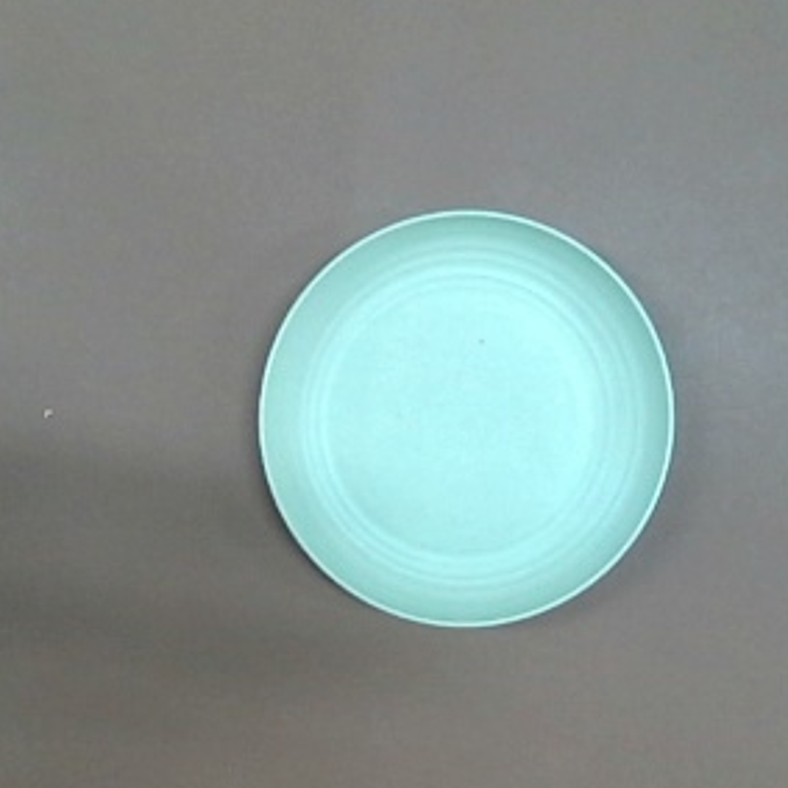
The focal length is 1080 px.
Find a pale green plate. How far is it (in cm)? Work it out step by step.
Pixel: (466, 399)
Opposite edges: (260, 419), (672, 419)
Size in pixels = 672 − 260 = 412 px
Real size ≈ 22.5 cm
Depth = focal length × real size / size in pixels = 1080 × 22.5 / 412 = 59.0 cm
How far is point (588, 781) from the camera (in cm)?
63.7
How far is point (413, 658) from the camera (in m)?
0.629
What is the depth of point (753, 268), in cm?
59.2
